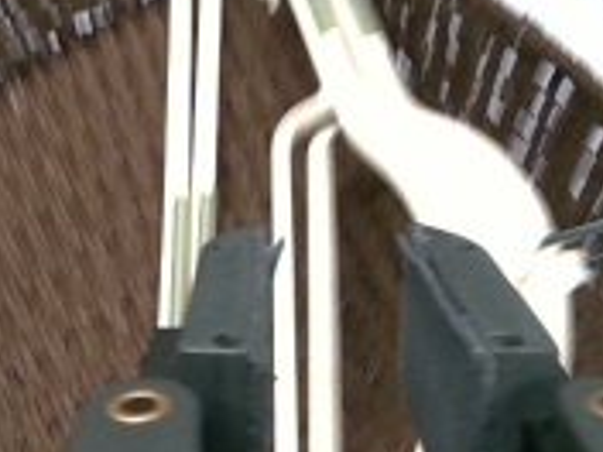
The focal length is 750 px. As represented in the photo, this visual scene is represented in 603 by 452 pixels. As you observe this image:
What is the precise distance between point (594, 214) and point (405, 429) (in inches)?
3.47

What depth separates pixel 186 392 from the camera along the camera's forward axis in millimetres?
76

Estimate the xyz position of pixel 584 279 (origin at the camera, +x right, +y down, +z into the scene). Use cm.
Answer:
(9.1, 1.8, 24.7)

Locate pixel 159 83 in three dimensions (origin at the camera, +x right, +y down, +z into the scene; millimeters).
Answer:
(-61, -60, 316)

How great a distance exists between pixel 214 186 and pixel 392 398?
0.344ft

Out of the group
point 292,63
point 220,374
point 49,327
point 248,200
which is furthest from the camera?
point 292,63

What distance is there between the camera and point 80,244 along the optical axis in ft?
0.91

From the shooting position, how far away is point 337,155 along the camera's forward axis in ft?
0.94

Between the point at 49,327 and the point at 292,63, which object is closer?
the point at 49,327

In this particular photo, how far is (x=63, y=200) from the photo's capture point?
290mm

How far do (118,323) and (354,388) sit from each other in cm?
8.6

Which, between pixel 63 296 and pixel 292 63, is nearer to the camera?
pixel 63 296

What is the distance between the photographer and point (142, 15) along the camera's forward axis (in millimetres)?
339

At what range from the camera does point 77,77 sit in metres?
0.32

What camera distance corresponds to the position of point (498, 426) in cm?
7.7

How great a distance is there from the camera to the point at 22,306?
0.27m

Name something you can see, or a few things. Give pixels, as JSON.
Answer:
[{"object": "cream hangers", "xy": [426, 159]}]
